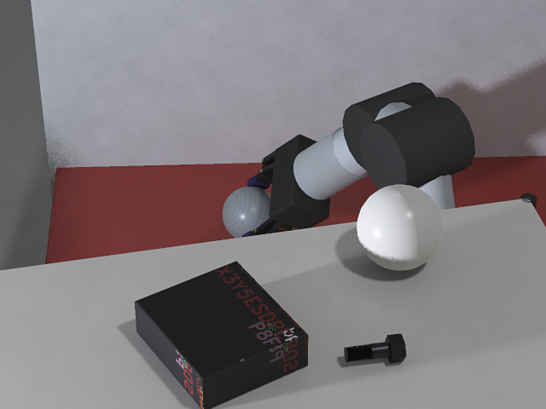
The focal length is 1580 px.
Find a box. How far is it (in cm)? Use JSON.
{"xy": [221, 335], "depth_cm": 95.7}
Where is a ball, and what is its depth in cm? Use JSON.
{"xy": [246, 210], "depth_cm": 185.3}
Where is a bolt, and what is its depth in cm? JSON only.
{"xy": [379, 350], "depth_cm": 97.0}
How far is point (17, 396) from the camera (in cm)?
95.4
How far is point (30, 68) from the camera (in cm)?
378.0
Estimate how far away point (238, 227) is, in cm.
186.0
